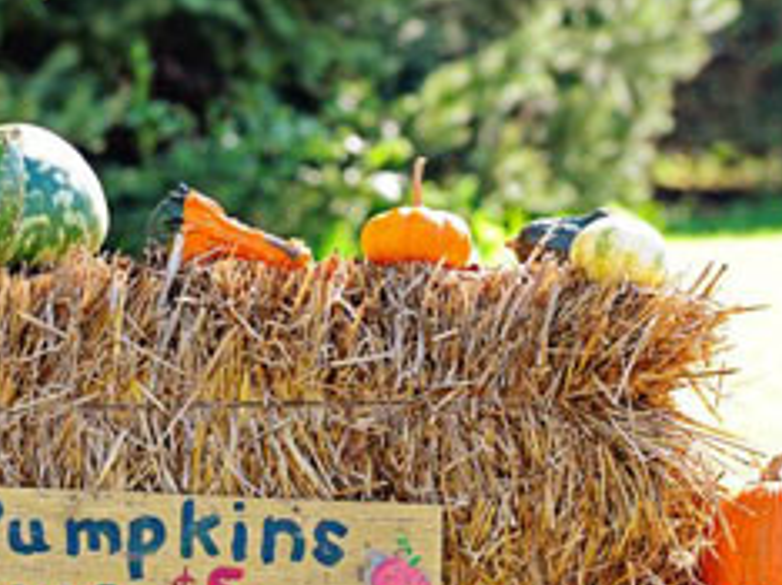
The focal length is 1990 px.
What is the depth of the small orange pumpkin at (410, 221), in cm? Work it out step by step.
Opposite edges: (358, 237), (472, 237)
Physical size ≈ 21.9 cm
Size in the image = 472 − 358 = 114 px
Depth = focal length × physical size ÷ size in the image = 1990 × 21.9 ÷ 114 = 382.3 cm
